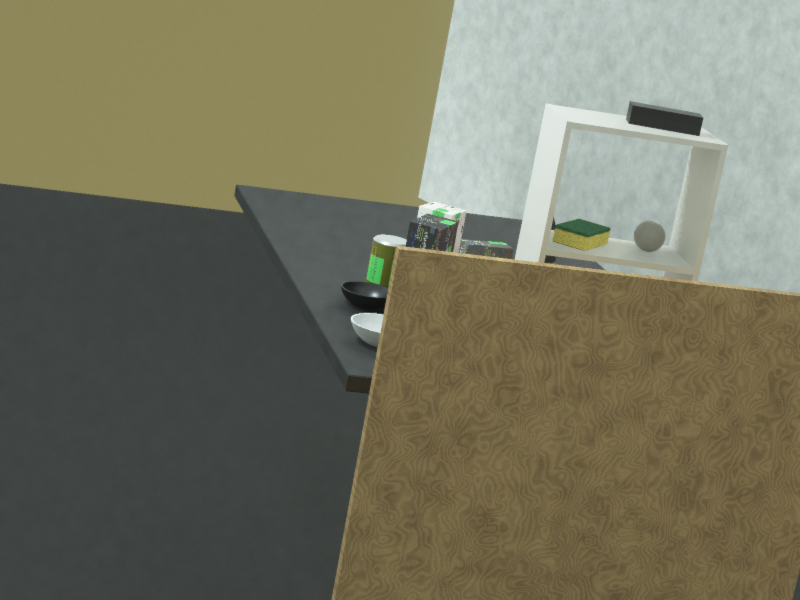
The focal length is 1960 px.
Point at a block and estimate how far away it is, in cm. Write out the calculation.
Position in the image: (664, 118)
Opposite edges: (627, 112), (701, 125)
Span in the image = sqrt((701 - 627)^2 + (125 - 112)^2) = 75 px
Actual span: about 13.1 cm
Distance = focal length * actual span / span in the image = 1960 * 13.1 / 75 = 342.3 cm
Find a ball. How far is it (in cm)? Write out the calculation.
Position in the image: (649, 235)
Opposite edges: (634, 236), (665, 236)
Span in the image = 665 - 634 = 31 px
Actual span: about 5.5 cm
Distance = focal length * actual span / span in the image = 1960 * 5.5 / 31 = 347.7 cm
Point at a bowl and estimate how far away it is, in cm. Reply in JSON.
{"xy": [365, 294], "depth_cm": 373.8}
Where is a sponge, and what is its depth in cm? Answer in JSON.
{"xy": [581, 234], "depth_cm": 340.6}
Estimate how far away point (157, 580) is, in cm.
453.1
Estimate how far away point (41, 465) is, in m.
5.083
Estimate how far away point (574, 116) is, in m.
3.378
